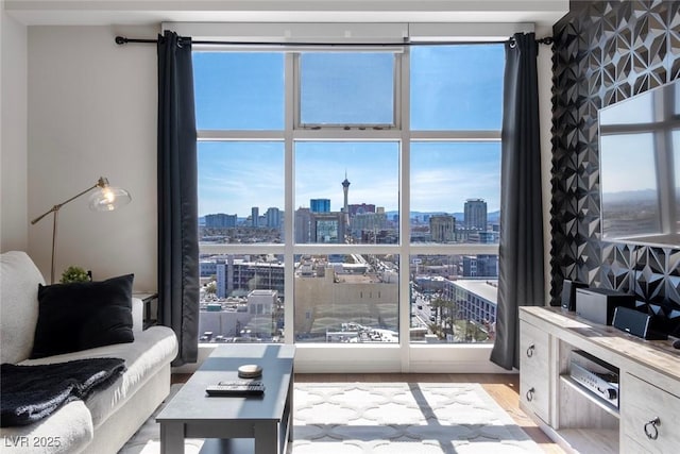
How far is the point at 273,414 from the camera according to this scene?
1601 mm

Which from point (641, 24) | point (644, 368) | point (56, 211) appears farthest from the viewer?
point (56, 211)

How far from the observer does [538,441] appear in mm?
2361

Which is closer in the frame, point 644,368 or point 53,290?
point 644,368

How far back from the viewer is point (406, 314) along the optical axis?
3.47m

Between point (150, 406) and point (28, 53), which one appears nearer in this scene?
point (150, 406)

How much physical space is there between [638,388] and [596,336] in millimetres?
375

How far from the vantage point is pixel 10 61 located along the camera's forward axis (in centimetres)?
320

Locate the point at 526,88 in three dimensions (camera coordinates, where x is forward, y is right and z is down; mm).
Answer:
(3287, 1409, -1043)

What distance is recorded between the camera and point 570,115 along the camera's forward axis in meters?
3.11

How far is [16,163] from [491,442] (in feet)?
12.3

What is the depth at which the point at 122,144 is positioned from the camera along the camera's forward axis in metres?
3.40

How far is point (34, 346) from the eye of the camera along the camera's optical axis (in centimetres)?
237

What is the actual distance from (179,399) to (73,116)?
8.84 ft

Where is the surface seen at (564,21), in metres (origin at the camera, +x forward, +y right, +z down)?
(3.20, 1.65, -1.51)

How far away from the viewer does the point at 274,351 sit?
7.65ft

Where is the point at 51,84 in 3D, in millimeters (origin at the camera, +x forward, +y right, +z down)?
(3391, -2248, -1109)

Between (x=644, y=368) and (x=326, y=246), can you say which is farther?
(x=326, y=246)

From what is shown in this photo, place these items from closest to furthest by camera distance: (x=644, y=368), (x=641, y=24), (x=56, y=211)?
(x=644, y=368) < (x=641, y=24) < (x=56, y=211)

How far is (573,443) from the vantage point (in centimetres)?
221

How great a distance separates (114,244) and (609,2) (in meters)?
3.81

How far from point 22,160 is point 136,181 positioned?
87 centimetres

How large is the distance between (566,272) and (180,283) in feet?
9.37
